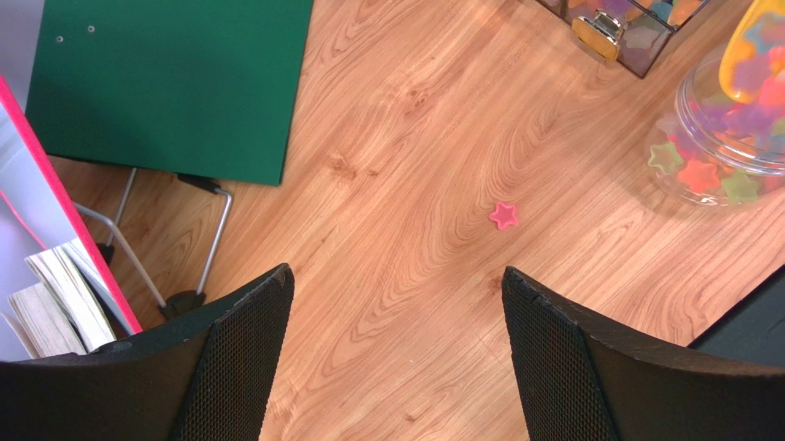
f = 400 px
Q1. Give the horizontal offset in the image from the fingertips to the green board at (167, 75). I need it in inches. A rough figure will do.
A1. Roughly 9 inches left for the green board.

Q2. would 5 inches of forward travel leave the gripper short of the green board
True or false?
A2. true

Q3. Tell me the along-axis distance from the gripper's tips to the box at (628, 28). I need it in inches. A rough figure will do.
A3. 7 inches in the pointing direction.

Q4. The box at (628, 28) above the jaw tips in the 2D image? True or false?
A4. True.

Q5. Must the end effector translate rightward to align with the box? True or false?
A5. true

